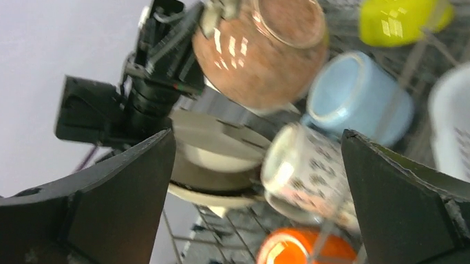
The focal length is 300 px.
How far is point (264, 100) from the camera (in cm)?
25.3
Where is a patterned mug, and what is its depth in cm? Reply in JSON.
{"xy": [303, 177], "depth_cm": 30.4}
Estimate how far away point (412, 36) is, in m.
0.340
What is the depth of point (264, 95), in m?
0.248
